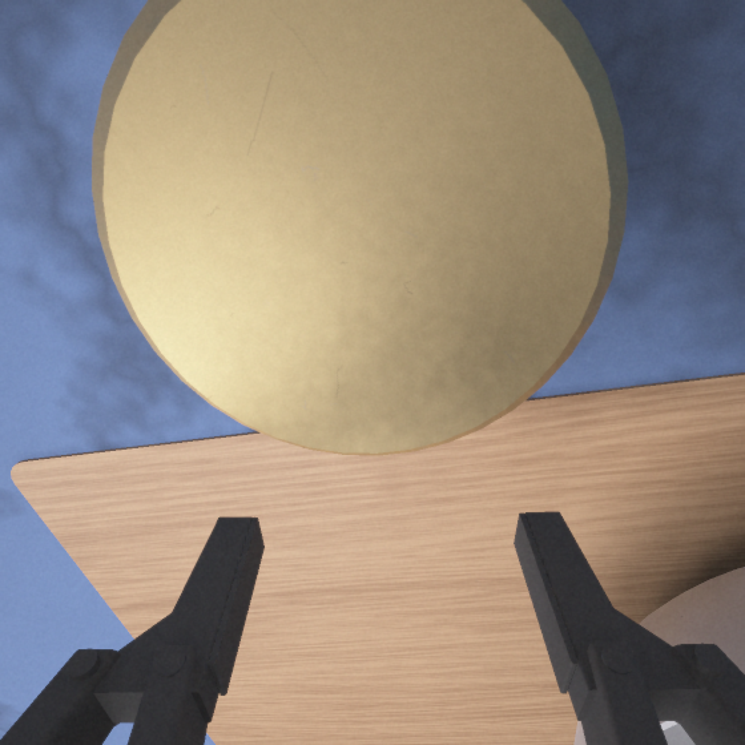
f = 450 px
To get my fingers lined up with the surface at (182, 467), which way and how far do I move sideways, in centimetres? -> 6 to the left
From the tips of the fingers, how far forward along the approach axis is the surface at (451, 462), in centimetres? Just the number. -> 3
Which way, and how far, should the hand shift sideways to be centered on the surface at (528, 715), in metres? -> 0.07 to the right
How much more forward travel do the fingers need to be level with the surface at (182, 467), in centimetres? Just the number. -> 3
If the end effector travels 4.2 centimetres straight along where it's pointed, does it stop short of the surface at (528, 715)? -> Nope
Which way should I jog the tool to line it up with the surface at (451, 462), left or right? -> right
